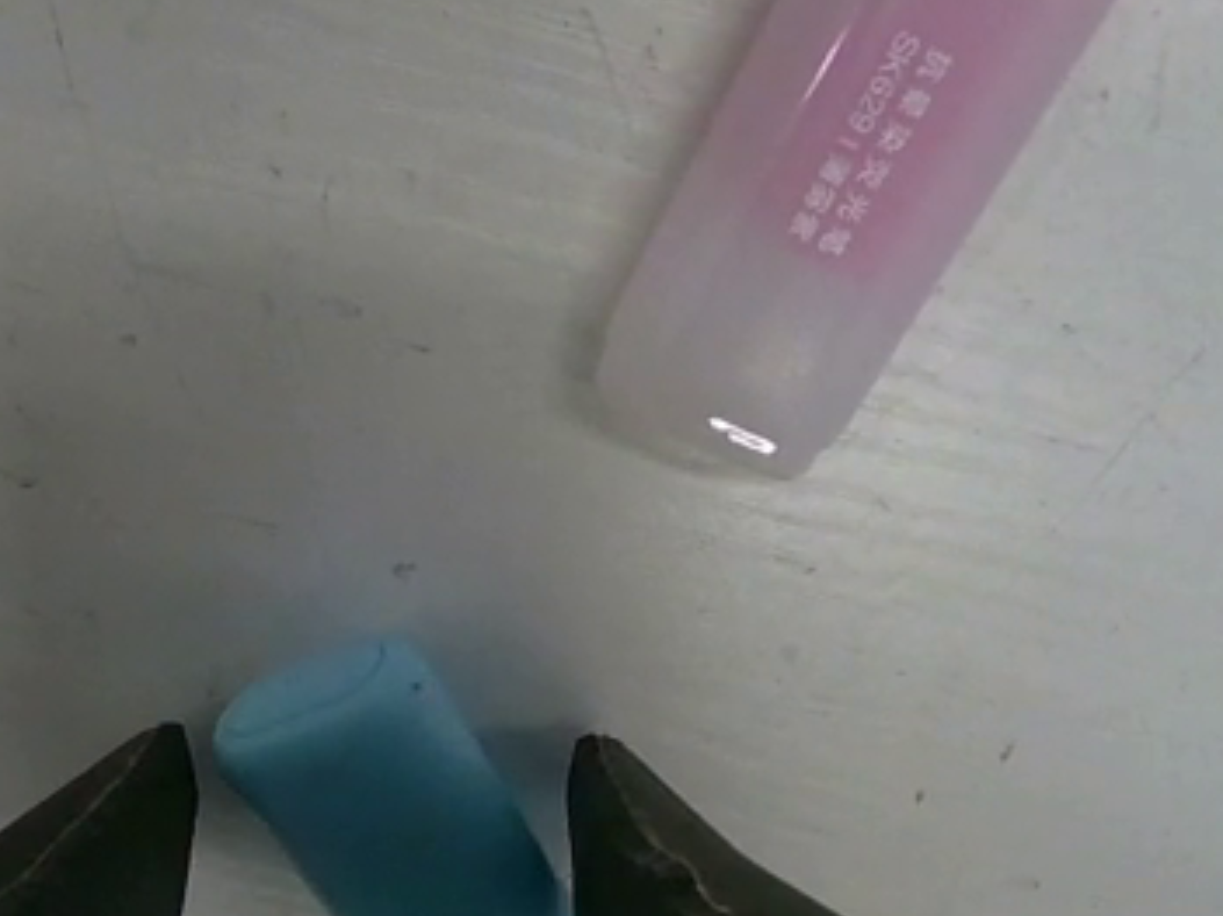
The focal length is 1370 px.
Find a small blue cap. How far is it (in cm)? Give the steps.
Position in the image: (346, 747)
Edges: (311, 882), (488, 764)
Size in pixels = √((488 − 311)² + (882 − 764)²) = 213 px
Real size ≈ 2.3 cm
Distance = focal length × real size ÷ size in pixels = 1370 × 2.3 ÷ 213 = 14.8 cm
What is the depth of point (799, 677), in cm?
14.6
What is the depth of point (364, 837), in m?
0.140
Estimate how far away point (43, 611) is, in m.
0.142
